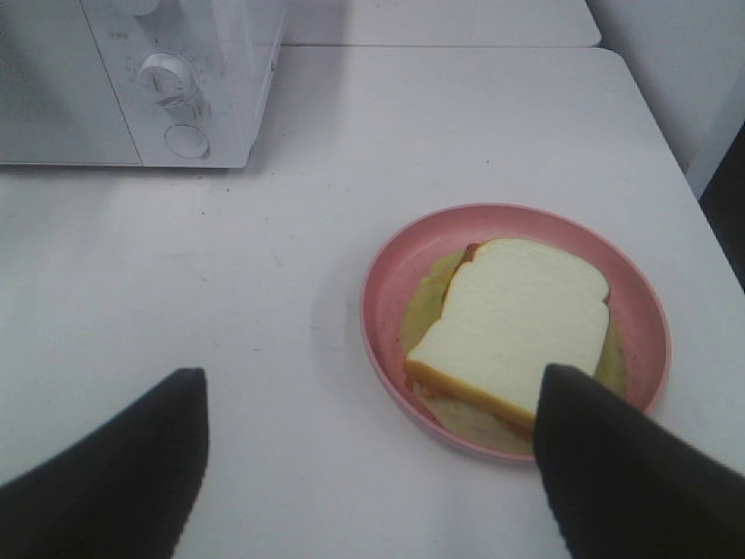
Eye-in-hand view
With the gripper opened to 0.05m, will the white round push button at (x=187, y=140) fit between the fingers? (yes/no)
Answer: yes
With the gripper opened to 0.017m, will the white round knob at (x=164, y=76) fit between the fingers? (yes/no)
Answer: no
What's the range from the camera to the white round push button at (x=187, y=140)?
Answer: 0.499m
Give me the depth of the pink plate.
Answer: 0.464m
